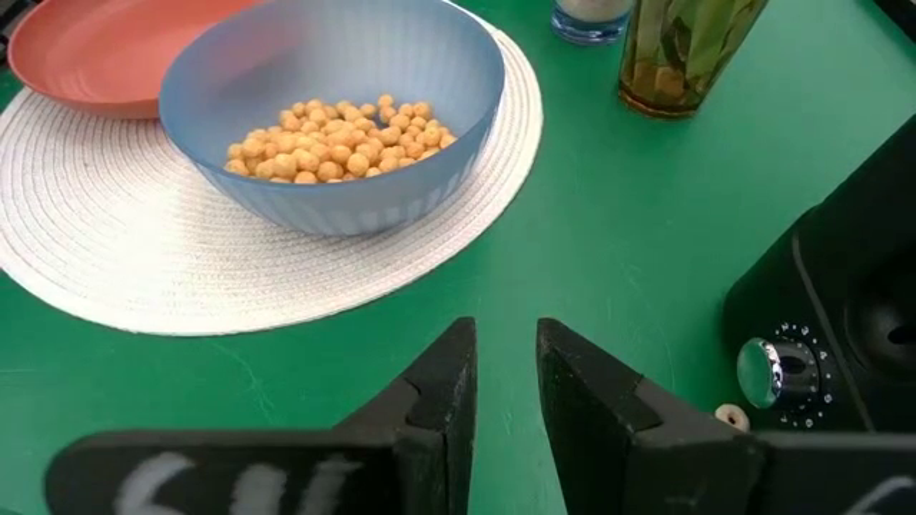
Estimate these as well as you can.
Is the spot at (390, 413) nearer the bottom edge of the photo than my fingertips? Yes.
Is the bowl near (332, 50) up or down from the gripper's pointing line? up
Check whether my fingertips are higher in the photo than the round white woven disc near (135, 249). No.
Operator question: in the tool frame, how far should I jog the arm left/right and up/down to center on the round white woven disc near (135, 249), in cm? left 19.2, then down 2.9
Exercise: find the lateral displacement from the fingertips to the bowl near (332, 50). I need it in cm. left 9.4
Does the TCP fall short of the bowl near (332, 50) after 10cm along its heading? Yes.
